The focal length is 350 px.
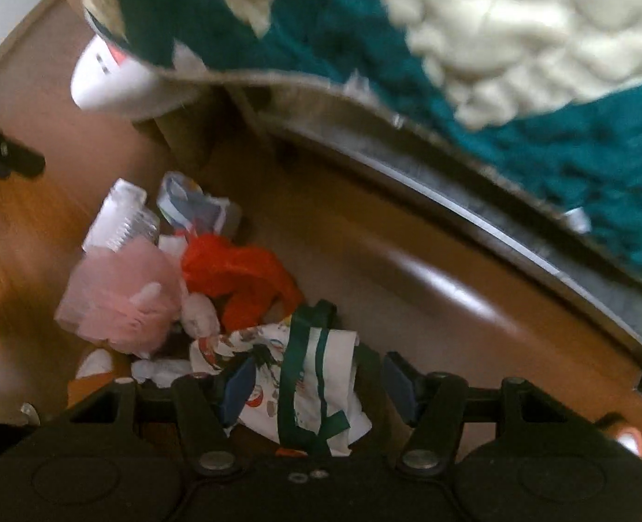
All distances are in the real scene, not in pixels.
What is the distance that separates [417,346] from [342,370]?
12.3 cm

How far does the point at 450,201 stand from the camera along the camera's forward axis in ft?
0.841

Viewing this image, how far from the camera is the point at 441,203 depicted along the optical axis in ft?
0.848

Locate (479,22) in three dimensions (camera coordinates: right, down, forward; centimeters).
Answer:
(5.3, -8.2, 8.8)

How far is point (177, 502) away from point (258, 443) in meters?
0.328

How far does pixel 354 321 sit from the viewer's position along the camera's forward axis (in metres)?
0.357

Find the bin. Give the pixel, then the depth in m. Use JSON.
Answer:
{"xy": [109, 79], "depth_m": 0.298}

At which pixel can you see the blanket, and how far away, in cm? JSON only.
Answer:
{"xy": [514, 56], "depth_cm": 9.1}

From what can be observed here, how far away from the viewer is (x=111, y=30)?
0.656ft

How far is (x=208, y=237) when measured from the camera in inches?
13.97

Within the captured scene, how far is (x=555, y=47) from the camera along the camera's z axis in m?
0.076

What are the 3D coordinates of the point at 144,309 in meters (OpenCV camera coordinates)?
(-0.168, 0.045, 0.297)

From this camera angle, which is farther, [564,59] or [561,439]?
[564,59]

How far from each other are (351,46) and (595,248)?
17.2 cm

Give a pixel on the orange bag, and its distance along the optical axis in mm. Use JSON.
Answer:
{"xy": [239, 270], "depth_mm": 327}

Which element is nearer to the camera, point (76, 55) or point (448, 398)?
point (448, 398)

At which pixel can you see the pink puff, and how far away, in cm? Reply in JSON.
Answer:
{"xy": [119, 302], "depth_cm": 29.1}

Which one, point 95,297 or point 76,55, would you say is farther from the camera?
point 76,55

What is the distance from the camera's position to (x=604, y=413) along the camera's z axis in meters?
0.272

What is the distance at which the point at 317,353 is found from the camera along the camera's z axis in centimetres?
25.4

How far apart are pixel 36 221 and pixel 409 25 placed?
0.700 m
